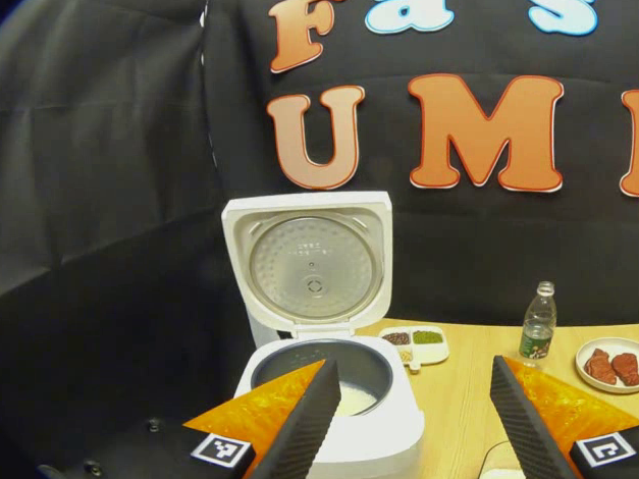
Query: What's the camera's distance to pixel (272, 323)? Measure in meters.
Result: 0.554m
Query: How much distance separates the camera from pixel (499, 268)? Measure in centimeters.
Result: 70.6cm
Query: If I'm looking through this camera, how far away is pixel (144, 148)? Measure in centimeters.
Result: 80.5cm
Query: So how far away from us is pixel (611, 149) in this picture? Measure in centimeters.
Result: 46.9cm
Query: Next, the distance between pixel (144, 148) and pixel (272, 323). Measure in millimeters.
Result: 667mm
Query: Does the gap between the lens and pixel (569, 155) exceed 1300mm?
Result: no
